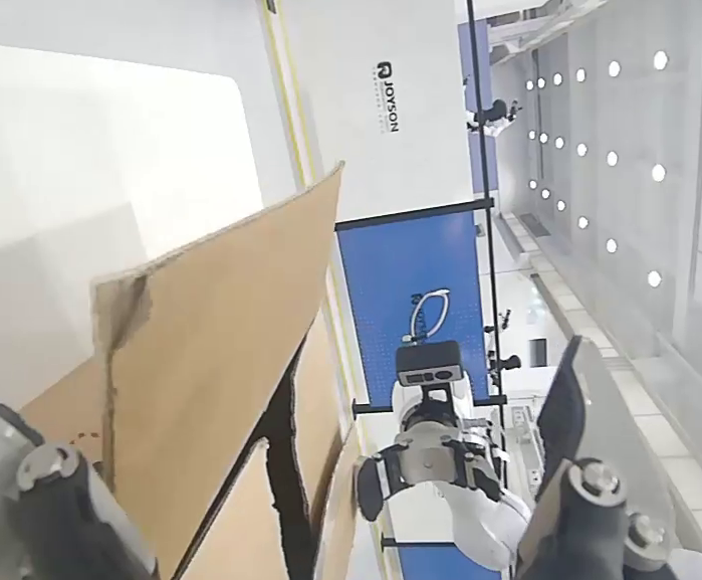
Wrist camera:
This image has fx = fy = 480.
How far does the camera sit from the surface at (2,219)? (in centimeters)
28.2 cm
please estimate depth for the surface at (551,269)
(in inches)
308.4 in
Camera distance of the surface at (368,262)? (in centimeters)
325.9 cm
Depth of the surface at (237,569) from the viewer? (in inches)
7.8 in
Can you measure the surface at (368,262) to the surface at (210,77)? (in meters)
2.678 m
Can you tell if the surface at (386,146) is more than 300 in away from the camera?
no
